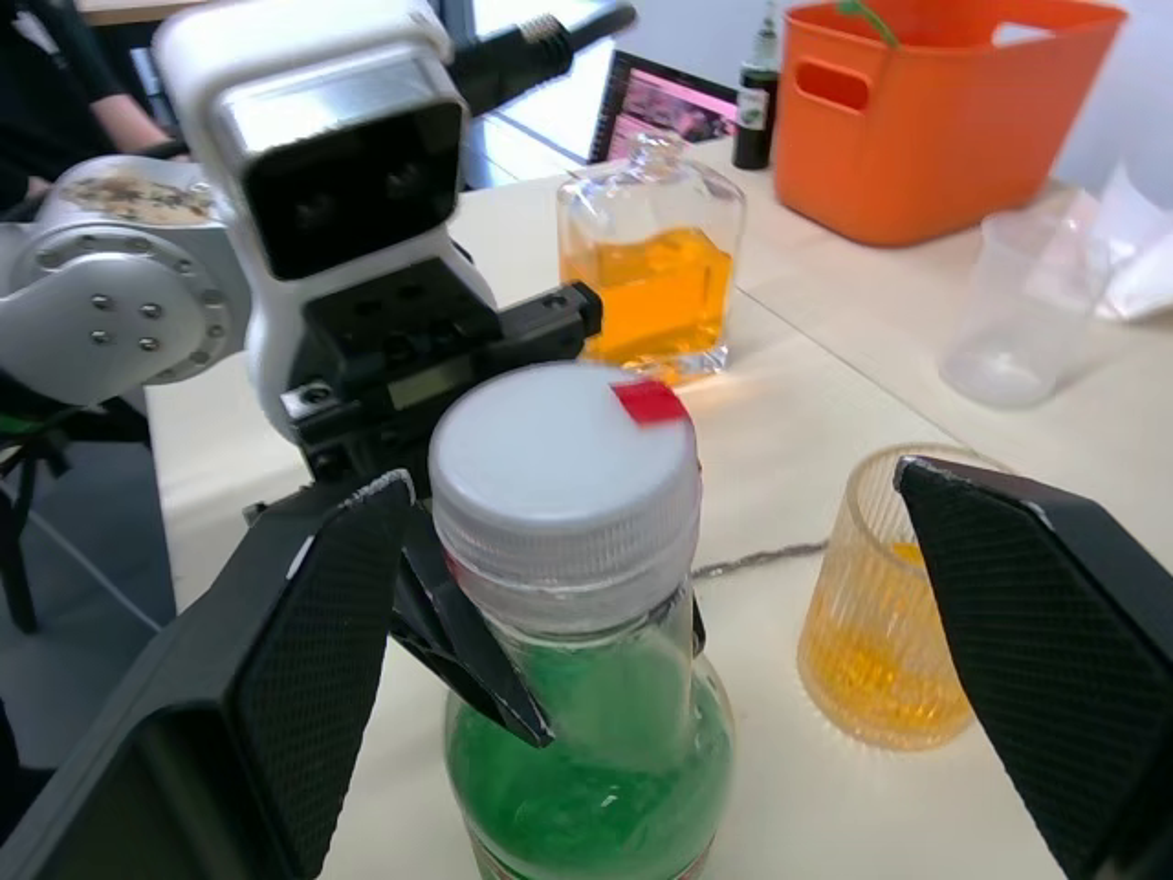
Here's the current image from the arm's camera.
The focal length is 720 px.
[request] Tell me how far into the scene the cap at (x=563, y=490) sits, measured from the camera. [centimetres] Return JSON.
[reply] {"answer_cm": 8.2}
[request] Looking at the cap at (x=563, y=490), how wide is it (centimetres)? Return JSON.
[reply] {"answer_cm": 3.3}
